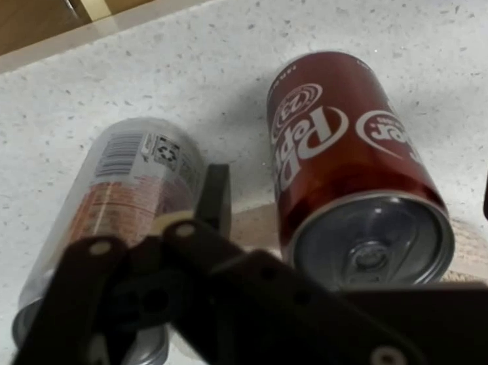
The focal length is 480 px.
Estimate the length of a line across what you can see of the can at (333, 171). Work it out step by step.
True span ≈ 5.2 cm
Edges: (273, 178), (421, 161)
Span in pixels = √((421 − 273)² + (178 − 161)²) = 149 px
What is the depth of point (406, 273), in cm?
16.2
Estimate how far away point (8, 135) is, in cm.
23.0
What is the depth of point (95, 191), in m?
0.184
